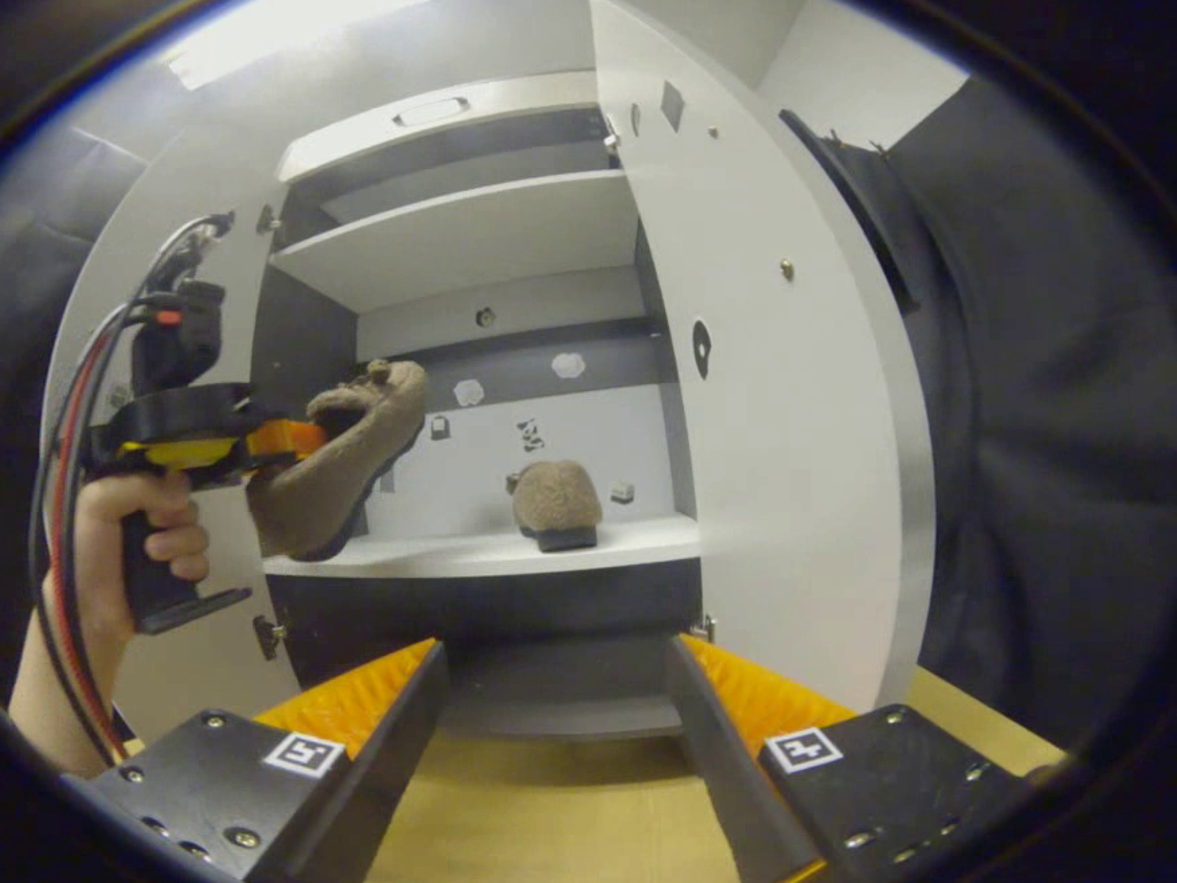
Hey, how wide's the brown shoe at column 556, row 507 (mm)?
Around 76 mm, I'd say.
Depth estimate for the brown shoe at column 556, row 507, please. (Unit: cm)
That's 36.2 cm.
